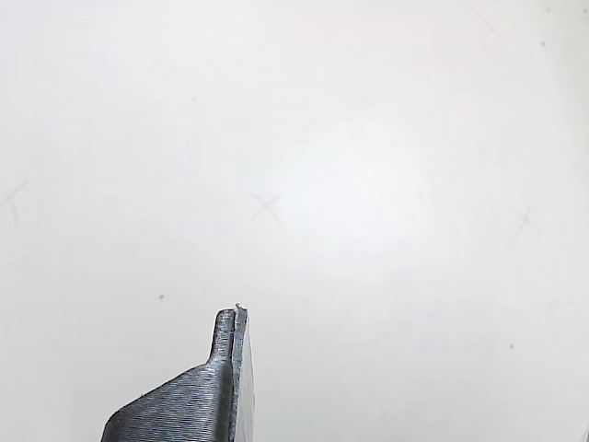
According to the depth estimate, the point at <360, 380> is 19.5 centimeters from the camera.
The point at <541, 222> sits 22.5 centimeters from the camera.
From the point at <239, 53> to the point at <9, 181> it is 10.2 centimeters.
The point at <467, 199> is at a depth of 22.5 centimeters.
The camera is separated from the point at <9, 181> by 20.7 centimeters.
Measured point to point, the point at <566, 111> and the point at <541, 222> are 5.8 centimeters apart.
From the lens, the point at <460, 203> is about 22.4 centimeters away.
